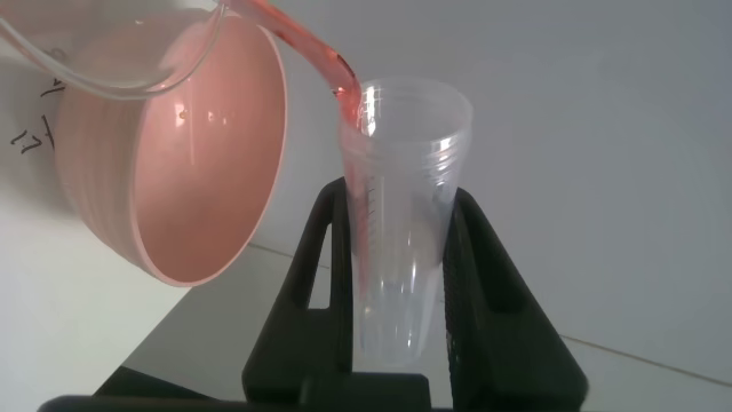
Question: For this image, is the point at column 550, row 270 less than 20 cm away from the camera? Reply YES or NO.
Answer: NO

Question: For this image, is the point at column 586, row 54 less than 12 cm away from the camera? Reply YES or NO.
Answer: NO

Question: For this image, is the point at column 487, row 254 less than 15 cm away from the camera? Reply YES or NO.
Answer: YES

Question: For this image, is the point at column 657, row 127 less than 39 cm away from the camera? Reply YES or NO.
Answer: YES

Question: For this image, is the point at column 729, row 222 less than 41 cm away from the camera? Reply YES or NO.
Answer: YES

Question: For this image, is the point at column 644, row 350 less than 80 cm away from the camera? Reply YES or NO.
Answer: YES

